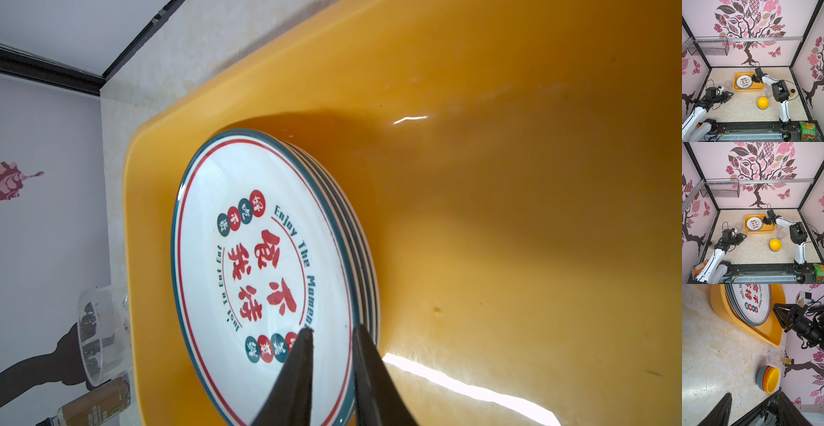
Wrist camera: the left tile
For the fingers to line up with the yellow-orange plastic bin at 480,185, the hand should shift 7.5 cm to the right.
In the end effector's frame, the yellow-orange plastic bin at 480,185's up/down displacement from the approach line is 4.1 cm up.
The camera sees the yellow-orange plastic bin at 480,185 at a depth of 11.8 cm.
